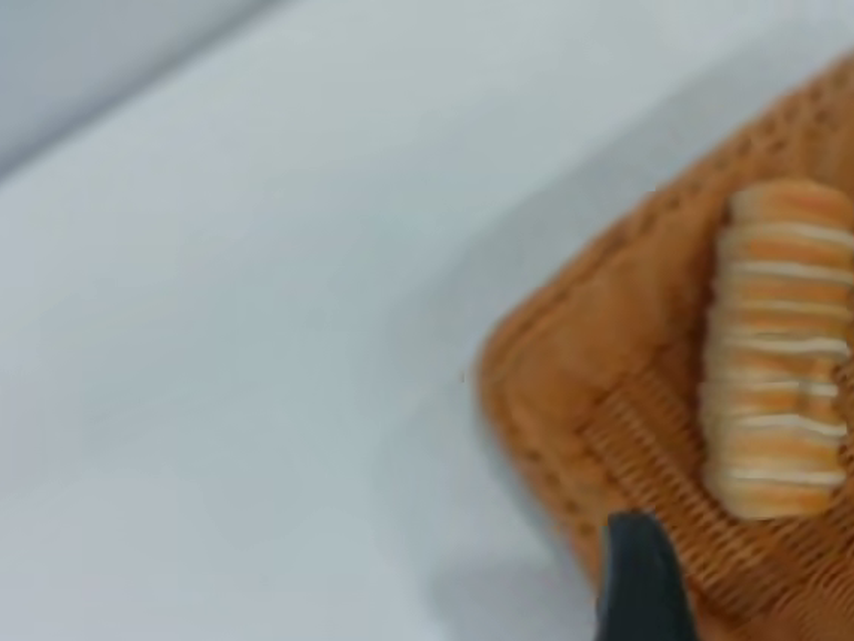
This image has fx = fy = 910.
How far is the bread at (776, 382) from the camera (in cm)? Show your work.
Physical span: about 14.6 cm
Endpoints: (767, 517), (790, 180)
Span in pixels = sqrt((790 - 767)^2 + (517 - 180)^2) = 338 px
Distance from the camera = focal length * physical span / span in pixels = 910 * 14.6 / 338 = 39.3 cm
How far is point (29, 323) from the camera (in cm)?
49.4
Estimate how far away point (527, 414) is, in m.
0.375
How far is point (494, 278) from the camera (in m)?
0.483
